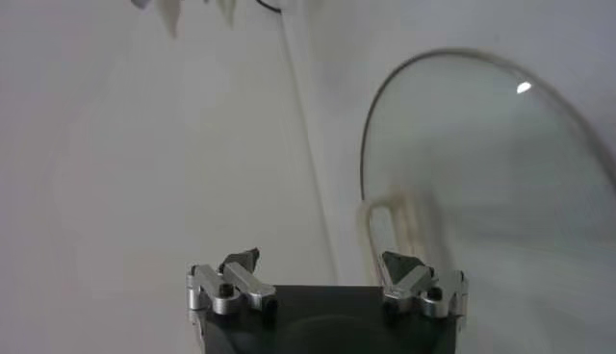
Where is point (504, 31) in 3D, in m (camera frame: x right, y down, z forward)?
(0.119, -0.091, 0.190)

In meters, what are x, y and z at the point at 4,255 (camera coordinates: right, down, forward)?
(-0.486, 0.117, 0.505)

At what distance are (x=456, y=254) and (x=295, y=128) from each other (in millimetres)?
409

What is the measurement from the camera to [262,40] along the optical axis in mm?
611

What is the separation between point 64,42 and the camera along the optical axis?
53.6 centimetres

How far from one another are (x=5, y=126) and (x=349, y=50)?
563 millimetres

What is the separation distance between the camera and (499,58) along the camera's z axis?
0.645 ft

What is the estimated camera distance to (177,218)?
1.849 ft

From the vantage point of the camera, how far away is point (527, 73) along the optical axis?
7.15 inches

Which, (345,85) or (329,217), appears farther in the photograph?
(329,217)

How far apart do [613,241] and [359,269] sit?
403 millimetres

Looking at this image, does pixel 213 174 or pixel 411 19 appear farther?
pixel 213 174

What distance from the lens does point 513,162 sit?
20.3 centimetres

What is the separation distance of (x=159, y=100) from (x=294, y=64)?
258 mm

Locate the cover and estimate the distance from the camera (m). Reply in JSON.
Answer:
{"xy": [481, 182], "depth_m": 0.232}

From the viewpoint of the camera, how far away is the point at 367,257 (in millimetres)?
490

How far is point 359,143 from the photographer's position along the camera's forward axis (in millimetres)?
419

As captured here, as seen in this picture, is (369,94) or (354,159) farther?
(354,159)
